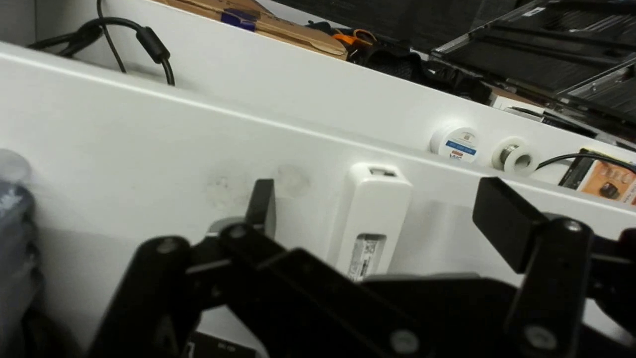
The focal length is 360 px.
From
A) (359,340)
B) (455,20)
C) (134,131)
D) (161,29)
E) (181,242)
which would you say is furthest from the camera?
(455,20)

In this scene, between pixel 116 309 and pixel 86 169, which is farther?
pixel 86 169

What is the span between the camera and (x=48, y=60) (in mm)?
150

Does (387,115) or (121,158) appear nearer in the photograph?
(121,158)

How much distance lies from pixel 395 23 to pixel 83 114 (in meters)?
1.52

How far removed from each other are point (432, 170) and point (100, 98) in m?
0.15

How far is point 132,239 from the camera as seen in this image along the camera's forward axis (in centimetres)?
18.2

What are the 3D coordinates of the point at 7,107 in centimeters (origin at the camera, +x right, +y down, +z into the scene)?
(-12.9, -3.0, 15.0)

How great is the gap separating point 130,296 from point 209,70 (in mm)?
421

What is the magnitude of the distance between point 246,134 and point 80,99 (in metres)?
0.07

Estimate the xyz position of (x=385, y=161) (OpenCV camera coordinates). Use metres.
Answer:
(0.030, -0.009, 0.172)

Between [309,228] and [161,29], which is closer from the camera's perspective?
[309,228]

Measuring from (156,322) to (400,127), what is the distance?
49.2 cm

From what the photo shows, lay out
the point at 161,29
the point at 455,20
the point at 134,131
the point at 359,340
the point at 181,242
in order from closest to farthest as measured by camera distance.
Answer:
the point at 359,340 < the point at 181,242 < the point at 134,131 < the point at 161,29 < the point at 455,20

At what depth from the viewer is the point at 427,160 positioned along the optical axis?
0.574 ft

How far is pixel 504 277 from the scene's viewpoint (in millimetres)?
213

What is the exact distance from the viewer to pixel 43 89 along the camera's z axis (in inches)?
5.84

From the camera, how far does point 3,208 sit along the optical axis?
0.519 feet

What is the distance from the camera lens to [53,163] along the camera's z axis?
163mm

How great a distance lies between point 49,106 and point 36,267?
89mm

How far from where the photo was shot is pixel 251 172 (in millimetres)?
170

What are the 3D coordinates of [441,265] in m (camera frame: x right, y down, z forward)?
(0.068, 0.048, 0.205)

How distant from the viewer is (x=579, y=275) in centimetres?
8.7
